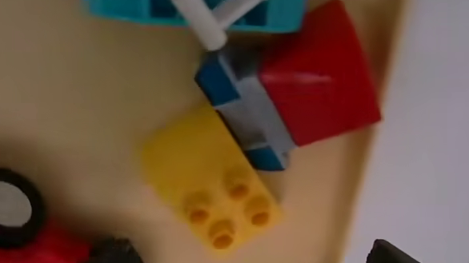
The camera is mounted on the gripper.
Scanning the image left to right, which of the yellow block at pixel [197, 167] or the red block at pixel [316, 79] would the arm reach last?
A) the yellow block
B) the red block

B

After rotating the image 360 degrees, is the yellow block at pixel [197, 167] on the right or left of the red block at pixel [316, 79]?
A) left
B) right

A

